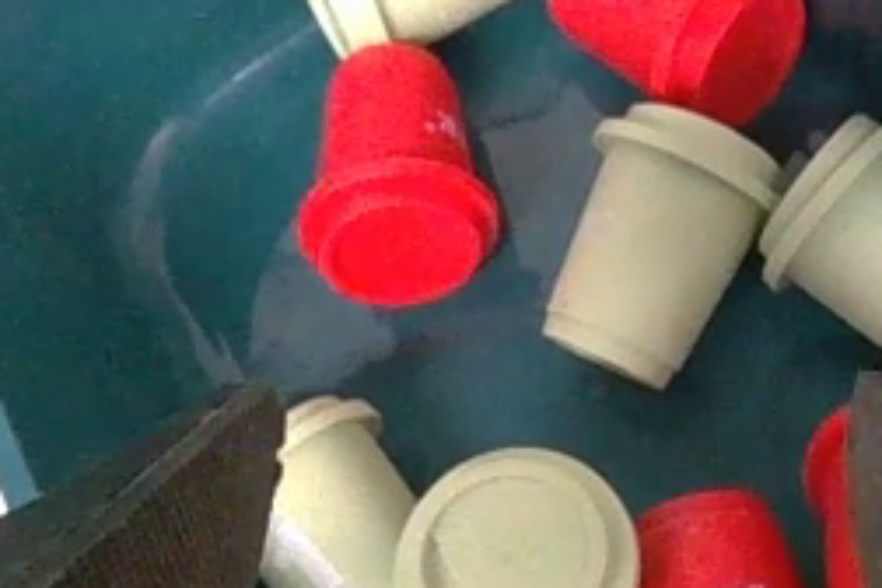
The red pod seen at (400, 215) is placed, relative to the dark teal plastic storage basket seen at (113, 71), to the right in this shot.
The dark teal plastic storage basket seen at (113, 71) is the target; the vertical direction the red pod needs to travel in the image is up.
